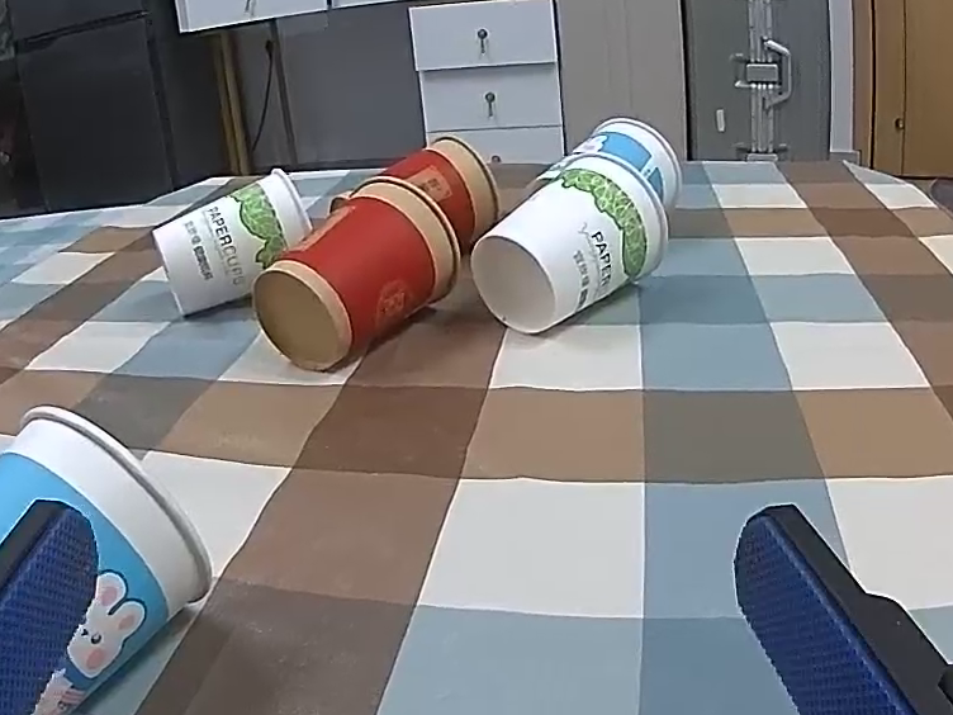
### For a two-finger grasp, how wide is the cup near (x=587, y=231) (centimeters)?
6.2 centimeters

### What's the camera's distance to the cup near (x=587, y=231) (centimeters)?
35.9 centimeters

